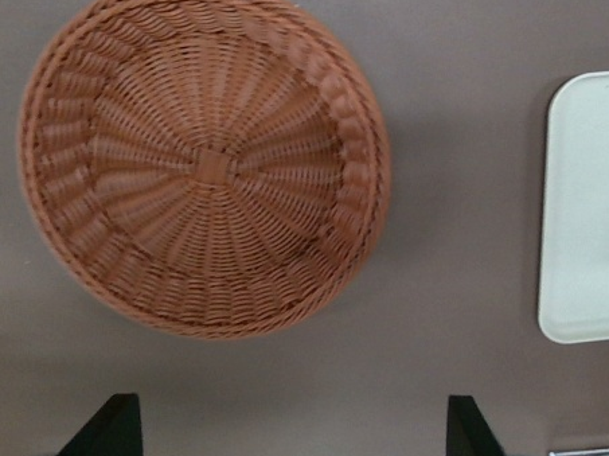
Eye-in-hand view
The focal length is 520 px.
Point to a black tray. Not in frame.
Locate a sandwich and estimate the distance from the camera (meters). Not in this picture.
